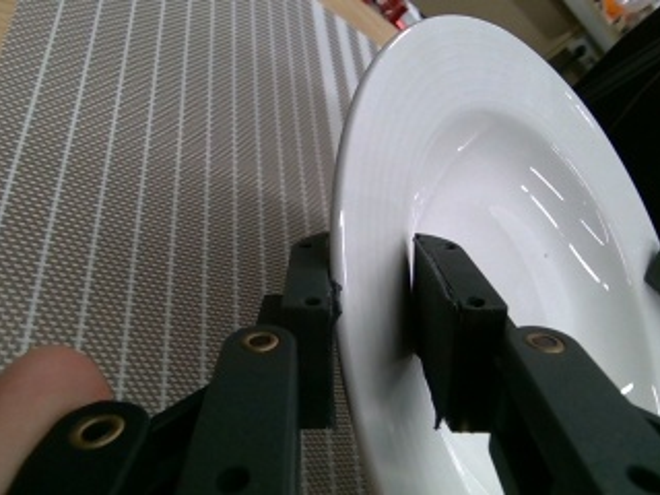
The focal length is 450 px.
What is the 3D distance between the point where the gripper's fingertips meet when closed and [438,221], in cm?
5.3

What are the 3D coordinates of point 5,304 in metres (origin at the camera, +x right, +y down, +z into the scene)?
(-0.088, 0.015, 0.121)

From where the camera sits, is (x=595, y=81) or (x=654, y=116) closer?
(x=654, y=116)

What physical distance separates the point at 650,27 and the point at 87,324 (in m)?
1.777

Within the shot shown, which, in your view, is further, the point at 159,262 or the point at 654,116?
the point at 654,116

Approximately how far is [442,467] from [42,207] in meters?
0.134

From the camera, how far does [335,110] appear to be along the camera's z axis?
0.274 m

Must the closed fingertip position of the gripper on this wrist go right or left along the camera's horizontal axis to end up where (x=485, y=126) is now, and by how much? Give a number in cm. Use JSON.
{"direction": "right", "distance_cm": 4.6}

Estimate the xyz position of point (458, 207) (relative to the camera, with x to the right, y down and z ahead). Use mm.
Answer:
(48, -15, 165)

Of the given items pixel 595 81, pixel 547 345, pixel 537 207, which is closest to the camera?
pixel 547 345

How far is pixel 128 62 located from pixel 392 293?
0.159m

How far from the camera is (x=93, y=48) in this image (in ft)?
0.580

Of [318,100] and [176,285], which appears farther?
[318,100]

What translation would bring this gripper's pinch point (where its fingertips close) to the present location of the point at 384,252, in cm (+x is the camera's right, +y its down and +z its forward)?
(0.1, -0.6, -1.9)

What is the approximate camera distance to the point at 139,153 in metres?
0.170

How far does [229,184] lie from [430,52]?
10.2 centimetres

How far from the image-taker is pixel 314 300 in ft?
0.252

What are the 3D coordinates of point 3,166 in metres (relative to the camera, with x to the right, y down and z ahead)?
(-0.099, -0.025, 0.136)

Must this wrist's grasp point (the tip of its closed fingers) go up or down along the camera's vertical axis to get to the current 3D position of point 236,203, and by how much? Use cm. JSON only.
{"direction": "up", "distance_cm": 2.6}

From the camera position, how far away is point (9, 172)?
13.6 centimetres

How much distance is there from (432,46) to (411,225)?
58 millimetres

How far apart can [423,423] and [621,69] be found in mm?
1709

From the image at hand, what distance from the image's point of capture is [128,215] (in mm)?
156

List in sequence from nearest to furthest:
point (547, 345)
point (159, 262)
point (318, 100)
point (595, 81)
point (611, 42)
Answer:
1. point (547, 345)
2. point (159, 262)
3. point (318, 100)
4. point (595, 81)
5. point (611, 42)

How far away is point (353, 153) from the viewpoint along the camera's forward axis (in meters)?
0.093

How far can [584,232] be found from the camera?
0.631 ft

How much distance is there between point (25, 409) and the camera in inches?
2.21
